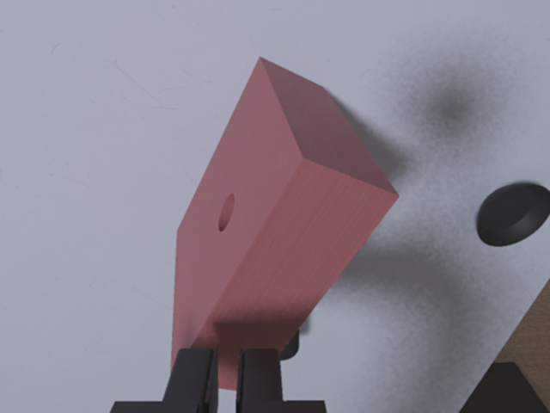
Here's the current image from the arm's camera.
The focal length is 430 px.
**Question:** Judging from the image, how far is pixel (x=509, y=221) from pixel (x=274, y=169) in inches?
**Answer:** 9.5 inches

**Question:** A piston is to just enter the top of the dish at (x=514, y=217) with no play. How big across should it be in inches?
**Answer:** 2.1 inches

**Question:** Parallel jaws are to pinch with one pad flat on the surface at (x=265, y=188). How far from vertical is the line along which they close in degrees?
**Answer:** 90°

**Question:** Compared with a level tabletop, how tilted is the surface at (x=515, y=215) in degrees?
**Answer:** 0°

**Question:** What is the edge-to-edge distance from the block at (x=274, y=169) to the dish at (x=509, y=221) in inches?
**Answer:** 5.6 inches

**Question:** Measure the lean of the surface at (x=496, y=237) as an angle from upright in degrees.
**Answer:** 33°

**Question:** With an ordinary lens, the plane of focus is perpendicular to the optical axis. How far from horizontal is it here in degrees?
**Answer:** 37°

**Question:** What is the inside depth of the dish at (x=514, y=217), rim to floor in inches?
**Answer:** 0.4 inches

